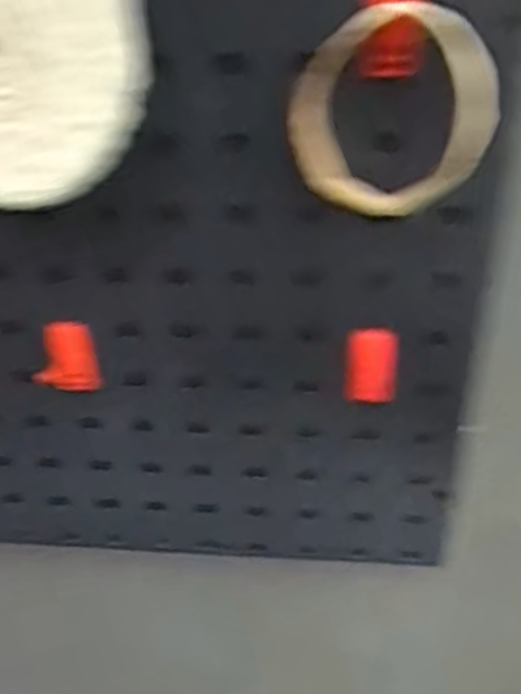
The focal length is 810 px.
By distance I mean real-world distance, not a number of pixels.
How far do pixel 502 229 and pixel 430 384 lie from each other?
0.110 meters

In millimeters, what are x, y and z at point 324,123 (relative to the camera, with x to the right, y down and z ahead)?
(32, -108, 421)

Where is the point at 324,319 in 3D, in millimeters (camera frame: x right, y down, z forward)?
(39, -15, 497)

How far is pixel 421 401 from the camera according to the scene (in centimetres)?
52.9

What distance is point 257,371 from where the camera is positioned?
529mm

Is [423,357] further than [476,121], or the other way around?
[423,357]

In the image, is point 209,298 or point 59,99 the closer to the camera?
point 59,99

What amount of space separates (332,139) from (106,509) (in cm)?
32.9

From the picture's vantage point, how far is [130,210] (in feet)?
1.510

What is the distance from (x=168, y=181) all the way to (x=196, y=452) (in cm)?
20.5

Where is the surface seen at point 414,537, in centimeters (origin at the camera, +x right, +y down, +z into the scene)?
(11.5, 14.2, 58.7)

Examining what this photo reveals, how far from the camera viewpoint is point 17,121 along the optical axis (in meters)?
0.421

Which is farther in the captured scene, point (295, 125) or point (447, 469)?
point (447, 469)

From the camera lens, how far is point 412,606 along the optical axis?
0.654m

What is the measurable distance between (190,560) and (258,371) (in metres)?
0.204

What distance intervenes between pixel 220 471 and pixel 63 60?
290 mm

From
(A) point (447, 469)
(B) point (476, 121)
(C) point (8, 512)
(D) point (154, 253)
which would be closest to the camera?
(B) point (476, 121)

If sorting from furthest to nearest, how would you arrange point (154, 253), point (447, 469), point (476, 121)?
point (447, 469)
point (154, 253)
point (476, 121)

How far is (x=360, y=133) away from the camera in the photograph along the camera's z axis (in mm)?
430

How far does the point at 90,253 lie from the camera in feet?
1.584

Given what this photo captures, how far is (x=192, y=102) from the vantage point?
1.407ft

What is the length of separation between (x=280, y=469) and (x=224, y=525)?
7.2 cm

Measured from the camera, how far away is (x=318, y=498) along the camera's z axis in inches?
22.86
